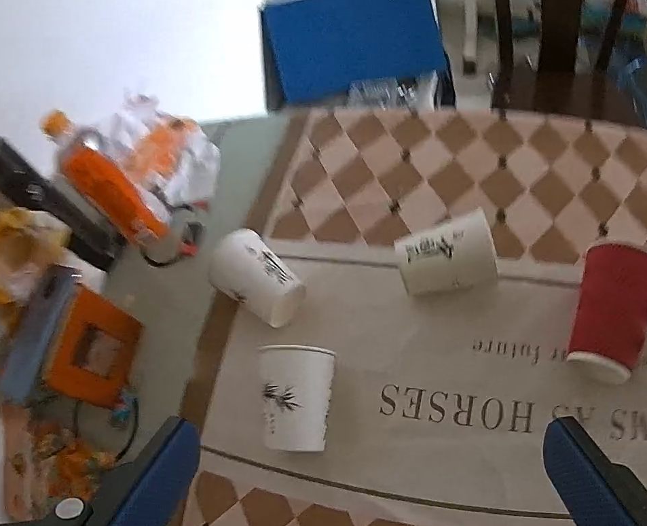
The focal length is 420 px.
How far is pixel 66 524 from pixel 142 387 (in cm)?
42.5

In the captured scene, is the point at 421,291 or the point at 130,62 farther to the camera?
the point at 130,62

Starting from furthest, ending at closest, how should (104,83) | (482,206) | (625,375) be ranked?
(104,83) > (482,206) > (625,375)

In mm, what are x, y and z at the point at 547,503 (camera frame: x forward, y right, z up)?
(275, 188, -205)

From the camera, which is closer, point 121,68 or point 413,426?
point 413,426

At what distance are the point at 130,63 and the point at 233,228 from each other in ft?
1.232

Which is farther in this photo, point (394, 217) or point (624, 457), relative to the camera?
point (394, 217)

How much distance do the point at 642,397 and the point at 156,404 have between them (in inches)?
20.09

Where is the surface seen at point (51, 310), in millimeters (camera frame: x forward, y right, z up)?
(370, -289, -42)

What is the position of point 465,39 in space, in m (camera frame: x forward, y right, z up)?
(1.732, 0.650, 1.099)

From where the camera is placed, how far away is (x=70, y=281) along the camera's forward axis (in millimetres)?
382

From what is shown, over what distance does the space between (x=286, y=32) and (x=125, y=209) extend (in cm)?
73.7

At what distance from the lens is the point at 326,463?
1.148 ft

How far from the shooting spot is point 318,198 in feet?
1.663

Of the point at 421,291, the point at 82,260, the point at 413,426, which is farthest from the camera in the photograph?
the point at 82,260

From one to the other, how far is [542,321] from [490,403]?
9.6 cm

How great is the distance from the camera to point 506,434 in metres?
0.318

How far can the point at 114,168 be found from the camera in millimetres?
441

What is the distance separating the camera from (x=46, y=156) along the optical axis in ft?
1.585

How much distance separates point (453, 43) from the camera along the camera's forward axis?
1.787m

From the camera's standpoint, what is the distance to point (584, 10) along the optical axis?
4.455ft

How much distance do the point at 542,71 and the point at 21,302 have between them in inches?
51.58

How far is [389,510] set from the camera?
0.314 meters
